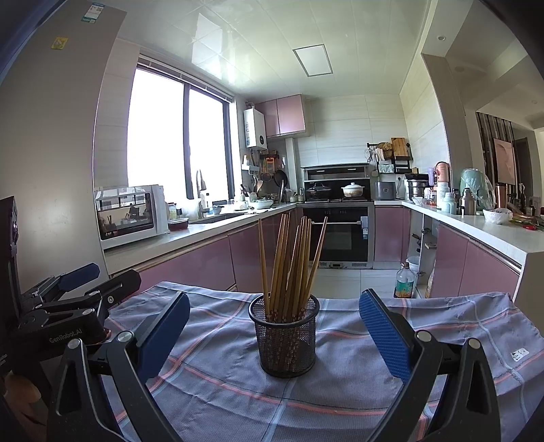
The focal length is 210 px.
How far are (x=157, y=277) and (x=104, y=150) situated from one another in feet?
2.91

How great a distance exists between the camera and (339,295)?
5.950 feet

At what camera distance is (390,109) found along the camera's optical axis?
2194 millimetres

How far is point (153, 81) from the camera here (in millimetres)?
1203

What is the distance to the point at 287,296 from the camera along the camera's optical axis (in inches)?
11.03

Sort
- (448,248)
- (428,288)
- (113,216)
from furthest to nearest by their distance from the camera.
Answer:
(428,288) → (448,248) → (113,216)

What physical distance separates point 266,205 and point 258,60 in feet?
5.05

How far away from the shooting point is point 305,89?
2246 mm

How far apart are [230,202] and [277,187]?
2.623 ft

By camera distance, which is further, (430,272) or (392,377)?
(430,272)

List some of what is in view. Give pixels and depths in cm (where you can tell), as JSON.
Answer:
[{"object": "plastic bottle", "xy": [403, 281], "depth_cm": 147.2}, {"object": "black mesh holder", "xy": [286, 337]}, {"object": "checked cloth", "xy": [340, 381], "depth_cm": 20.9}]

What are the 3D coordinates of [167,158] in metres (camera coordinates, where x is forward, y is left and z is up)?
(1.527, 0.903, 0.653)

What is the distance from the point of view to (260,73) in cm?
178.2

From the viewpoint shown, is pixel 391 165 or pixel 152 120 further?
pixel 391 165

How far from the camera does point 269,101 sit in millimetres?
2564

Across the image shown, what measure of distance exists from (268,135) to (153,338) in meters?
3.00

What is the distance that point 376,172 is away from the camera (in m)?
2.46

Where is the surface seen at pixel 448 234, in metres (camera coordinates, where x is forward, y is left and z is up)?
(0.846, -0.962, 0.003)
